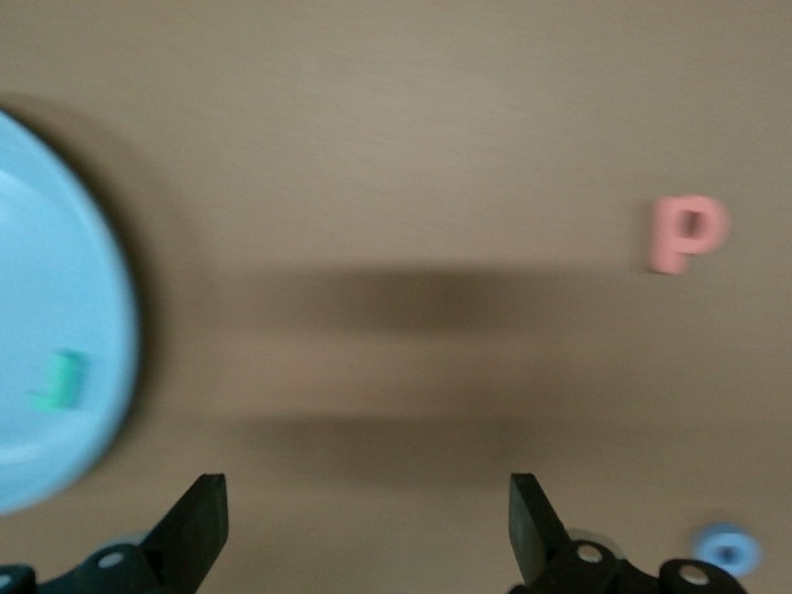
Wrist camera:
Prompt: I'd like to know the vertical offset, gripper frame, from my fingers' line to the blue plate at (67,297).
Response: 5.9 centimeters up

Prompt: How much lateral travel brings the tool tip in line with the blue plate at (67,297)?
Response: 14.4 centimeters left

Prompt: what is distance of the blue plate at (67,297) to the camera
Response: 22.0 centimeters

